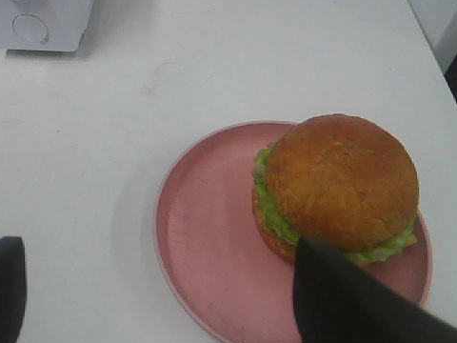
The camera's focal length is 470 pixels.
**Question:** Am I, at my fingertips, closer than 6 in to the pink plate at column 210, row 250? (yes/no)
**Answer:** no

